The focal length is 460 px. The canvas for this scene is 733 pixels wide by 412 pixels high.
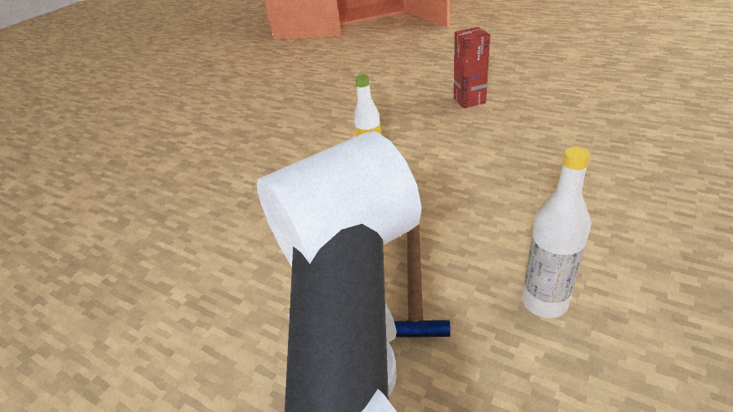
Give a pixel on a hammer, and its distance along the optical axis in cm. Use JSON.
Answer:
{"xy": [415, 297], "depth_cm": 78.6}

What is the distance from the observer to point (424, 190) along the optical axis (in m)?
1.054

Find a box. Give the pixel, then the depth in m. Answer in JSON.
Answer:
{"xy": [471, 66], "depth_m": 1.252}

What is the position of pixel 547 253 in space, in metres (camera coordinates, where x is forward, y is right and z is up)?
(0.671, 0.267, -0.069)

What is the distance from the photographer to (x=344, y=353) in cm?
33.2

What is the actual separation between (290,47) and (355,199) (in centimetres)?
166.6

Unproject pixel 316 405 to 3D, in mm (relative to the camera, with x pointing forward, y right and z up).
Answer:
(318, -35, -139)

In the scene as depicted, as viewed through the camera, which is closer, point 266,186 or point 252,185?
point 266,186

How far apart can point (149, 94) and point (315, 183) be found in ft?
5.044

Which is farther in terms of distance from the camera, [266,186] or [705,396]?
[705,396]

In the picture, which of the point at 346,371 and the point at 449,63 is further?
the point at 449,63

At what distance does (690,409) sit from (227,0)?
106.77 inches

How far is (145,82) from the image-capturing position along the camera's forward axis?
1748mm

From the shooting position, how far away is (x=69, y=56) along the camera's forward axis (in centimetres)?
209.4

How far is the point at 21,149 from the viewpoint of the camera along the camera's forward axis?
56.41 inches

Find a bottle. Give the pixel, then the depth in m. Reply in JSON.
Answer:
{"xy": [558, 241], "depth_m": 0.648}

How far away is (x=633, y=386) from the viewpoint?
2.147 feet

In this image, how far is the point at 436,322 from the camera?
2.435ft

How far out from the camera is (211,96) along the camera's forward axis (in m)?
1.583

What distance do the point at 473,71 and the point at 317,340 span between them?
1.091 metres
